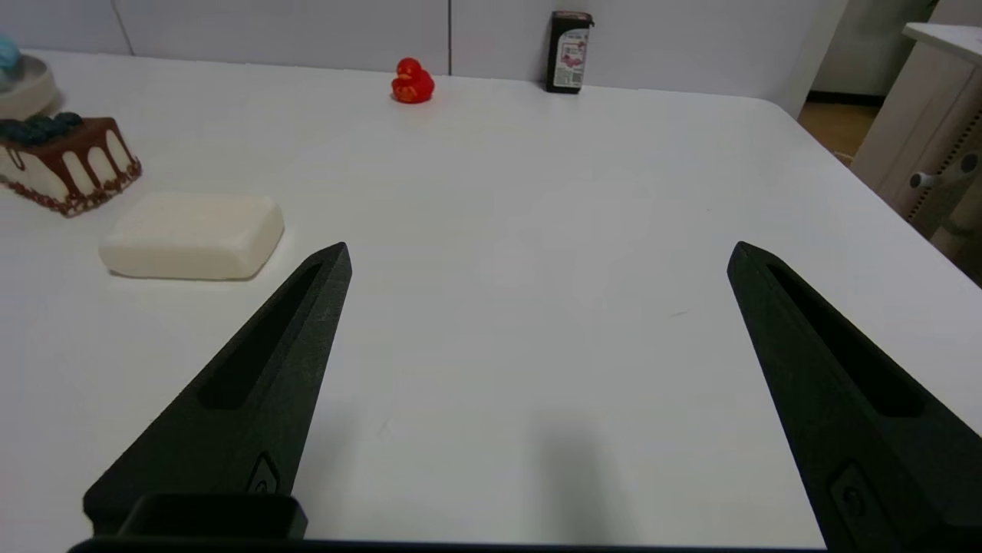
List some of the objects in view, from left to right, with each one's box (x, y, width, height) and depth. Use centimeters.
1. white bowl: [0, 55, 57, 65], 41.8 cm
2. chocolate drip cake: [0, 112, 142, 105], 31.3 cm
3. white soap bar: [99, 193, 185, 87], 27.4 cm
4. red rubber duck: [392, 58, 43, 46], 49.7 cm

